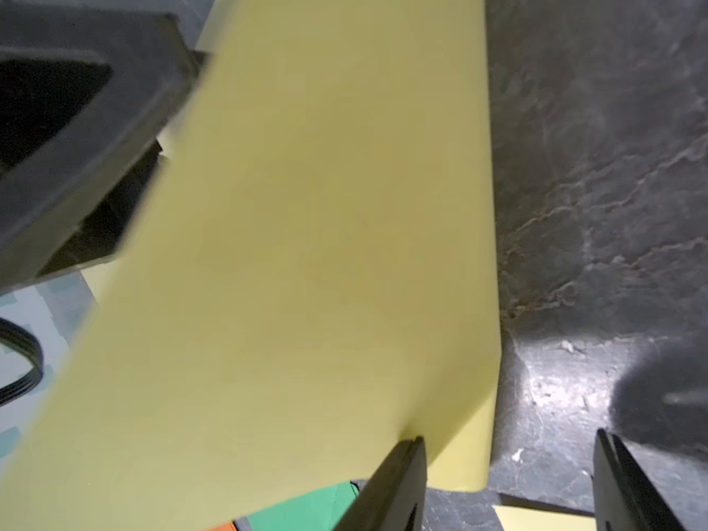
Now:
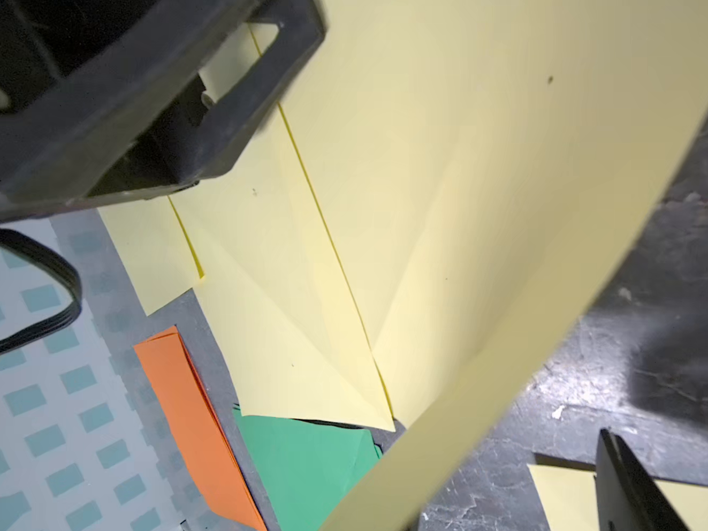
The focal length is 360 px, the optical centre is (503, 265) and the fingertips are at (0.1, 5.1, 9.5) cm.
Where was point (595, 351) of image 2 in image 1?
[546, 399]
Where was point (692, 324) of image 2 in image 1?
[629, 375]
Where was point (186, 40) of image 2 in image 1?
[125, 130]
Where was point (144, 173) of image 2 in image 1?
[99, 242]
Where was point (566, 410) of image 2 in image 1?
[525, 453]
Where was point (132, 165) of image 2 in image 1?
[87, 237]
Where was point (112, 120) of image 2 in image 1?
[53, 212]
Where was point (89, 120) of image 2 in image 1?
[29, 215]
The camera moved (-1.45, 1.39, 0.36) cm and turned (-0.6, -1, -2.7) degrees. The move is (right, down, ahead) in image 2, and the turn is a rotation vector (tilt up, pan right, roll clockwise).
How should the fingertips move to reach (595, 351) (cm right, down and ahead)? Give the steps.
Match in image 1: (546, 399)
Lens distortion: small
Without the rotation = (546, 399) rotated by (0.6, 1, 2.7) degrees = (546, 397)
Parallax in x = 546 - 595 = -49 px
Pixels from centre = 546 - 503 = 43 px
Depth = (focal length × move right - pixels from centre × move ahead) / parallax = (360 × (-1.45) - 43 × 0.36) / (-49) = (-522 - 15.48) / (-49) = -537.48 / (-49) = 11.0 cm
Right of the camera = (x - centre x) × depth / focal length = (595 - 503) × 11.0 / 360 = 2.8 cm
Down from the camera = (y - centre y) × depth / focal length = (351 - 265) × 11.0 / 360 = 2.6 cm
From the fingertips = (right, down, depth) - fingertips = (2.8, 2.6, 11.0) - (0.1, 5.1, 9.5) = (2.7, -2.5, 1.5) cm
Between the fingers? no
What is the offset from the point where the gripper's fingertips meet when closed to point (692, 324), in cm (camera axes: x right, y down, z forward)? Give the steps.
Match in image 1: (629, 375)
Lens distortion: small
Without the rotation = (629, 375) rotated by (0.6, 1, 2.7) degrees = (630, 378)
Parallax in x = 630 - 692 = -62 px
Pixels from centre = 630 - 503 = 127 px
Depth = (focal length × move right - pixels from centre × move ahead) / parallax = (360 × (-1.45) - 127 × 0.36) / (-62) = (-522 - 45.72) / (-62) = -567.72 / (-62) = 9.2 cm
Right of the camera = (x - centre x) × depth / focal length = (692 - 503) × 9.2 / 360 = 4.8 cm
Down from the camera = (y - centre y) × depth / focal length = (324 - 265) × 9.2 / 360 = 1.5 cm
From the fingertips = (right, down, depth) - fingertips = (4.8, 1.5, 9.2) - (0.1, 5.1, 9.5) = (4.7, -3.6, -0.3) cm
Between the fingers? no
